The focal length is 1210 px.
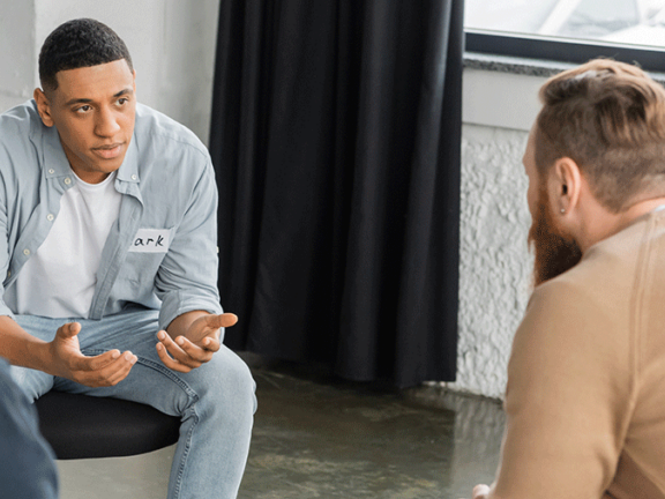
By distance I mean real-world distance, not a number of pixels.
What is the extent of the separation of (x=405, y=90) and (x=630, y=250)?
2465mm

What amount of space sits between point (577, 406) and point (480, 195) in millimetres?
2600

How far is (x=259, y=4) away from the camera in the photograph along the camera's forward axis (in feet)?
12.9

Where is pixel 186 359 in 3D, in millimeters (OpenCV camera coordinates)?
(-261, 197, 2150)

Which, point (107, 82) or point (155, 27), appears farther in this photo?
point (155, 27)

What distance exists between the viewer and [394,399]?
151 inches

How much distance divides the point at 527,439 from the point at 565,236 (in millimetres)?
306

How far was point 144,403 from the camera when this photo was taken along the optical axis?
2.20 metres

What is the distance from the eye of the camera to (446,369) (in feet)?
12.5

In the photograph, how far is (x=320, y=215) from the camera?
12.9 feet

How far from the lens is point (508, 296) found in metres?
3.80

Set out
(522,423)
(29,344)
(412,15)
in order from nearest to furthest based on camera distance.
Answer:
(522,423) < (29,344) < (412,15)

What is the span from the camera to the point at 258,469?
320 centimetres

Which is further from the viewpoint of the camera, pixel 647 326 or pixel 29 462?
pixel 647 326

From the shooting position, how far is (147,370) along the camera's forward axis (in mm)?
2236

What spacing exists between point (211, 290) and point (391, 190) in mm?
1471

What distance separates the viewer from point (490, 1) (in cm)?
396

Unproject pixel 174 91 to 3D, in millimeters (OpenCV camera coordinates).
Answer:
(-562, -561, 4307)

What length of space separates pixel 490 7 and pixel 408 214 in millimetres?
781

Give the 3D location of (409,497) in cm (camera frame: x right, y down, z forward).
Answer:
(19, 63, 306)

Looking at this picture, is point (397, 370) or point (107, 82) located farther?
point (397, 370)

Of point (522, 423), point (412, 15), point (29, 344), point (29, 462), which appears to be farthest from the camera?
point (412, 15)

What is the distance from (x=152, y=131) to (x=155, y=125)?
19 millimetres
